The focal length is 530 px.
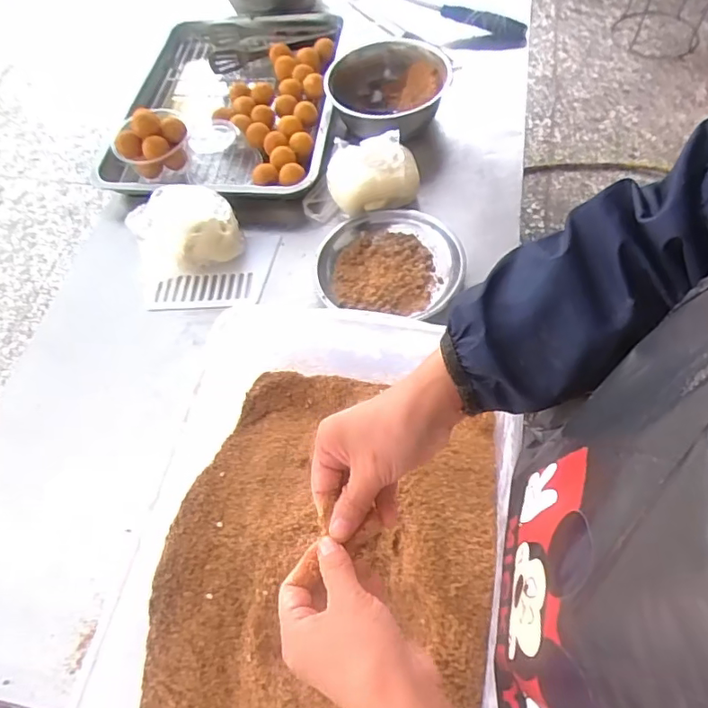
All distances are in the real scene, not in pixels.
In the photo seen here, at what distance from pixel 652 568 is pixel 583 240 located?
21.8cm

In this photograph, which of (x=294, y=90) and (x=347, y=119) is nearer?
(x=347, y=119)

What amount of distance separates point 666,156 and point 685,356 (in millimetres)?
2230

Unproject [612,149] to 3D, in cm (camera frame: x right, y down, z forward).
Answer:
(97.9, -77.5, 201.9)

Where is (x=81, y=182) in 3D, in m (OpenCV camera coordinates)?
(-1.104, -0.693, 2.155)

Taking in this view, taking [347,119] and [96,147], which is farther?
[96,147]

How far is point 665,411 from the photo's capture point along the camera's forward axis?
0.216m

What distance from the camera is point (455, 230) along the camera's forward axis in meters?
0.729

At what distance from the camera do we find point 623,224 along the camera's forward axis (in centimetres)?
32.7

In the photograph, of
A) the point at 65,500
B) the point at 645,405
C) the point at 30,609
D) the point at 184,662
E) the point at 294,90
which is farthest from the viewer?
the point at 294,90

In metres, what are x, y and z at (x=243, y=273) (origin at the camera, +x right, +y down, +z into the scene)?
(-0.149, -0.108, 0.714)

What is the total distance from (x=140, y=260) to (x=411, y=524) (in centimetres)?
53.2

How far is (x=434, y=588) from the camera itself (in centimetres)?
39.2

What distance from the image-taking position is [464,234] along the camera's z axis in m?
0.725

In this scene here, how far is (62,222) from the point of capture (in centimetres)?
202.2

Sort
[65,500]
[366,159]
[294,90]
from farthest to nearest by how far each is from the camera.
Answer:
1. [294,90]
2. [366,159]
3. [65,500]

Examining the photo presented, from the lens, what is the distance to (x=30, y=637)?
0.519 m

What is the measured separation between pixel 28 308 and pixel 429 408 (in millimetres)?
1911

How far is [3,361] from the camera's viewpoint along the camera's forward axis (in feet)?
5.763

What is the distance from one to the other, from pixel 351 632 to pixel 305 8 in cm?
108.3

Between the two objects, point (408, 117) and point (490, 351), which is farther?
point (408, 117)

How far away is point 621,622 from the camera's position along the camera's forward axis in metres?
0.190

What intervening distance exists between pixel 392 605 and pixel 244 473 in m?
0.174
